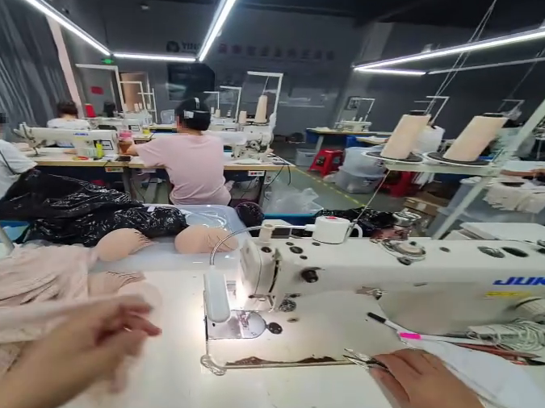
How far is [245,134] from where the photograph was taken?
5.233 ft

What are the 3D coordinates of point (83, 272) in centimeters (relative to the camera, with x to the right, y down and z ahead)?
(-33.3, 15.9, 36.5)

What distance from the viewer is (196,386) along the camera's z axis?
10.71 inches

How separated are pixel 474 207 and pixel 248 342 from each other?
100.50 inches

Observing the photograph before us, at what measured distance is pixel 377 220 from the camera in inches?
26.86

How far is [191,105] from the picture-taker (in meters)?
1.168

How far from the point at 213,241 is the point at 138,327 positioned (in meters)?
0.344

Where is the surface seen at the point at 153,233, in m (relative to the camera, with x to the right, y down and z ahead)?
(-0.289, 0.093, 0.558)

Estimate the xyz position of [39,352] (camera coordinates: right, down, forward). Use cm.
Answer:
(-18.4, 15.8, 14.5)

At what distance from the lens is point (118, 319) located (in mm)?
211

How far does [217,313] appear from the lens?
25.6 centimetres

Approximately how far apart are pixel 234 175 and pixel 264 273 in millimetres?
1523

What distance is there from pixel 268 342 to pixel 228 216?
48.4cm

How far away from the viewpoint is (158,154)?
1.186 meters

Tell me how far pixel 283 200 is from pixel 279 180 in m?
0.232

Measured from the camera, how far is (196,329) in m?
0.358

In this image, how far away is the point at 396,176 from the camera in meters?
3.513

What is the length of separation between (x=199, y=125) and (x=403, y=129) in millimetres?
905
